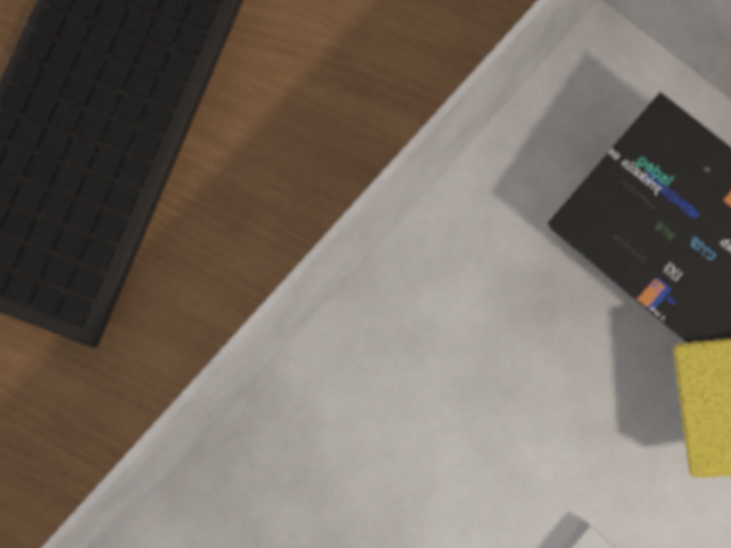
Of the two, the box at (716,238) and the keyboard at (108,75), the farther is the keyboard.
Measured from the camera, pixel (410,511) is 58 centimetres away.
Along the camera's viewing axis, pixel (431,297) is 59 centimetres out.
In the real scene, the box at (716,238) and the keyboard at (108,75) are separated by 39 centimetres, point to point.
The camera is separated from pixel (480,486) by 58 centimetres.
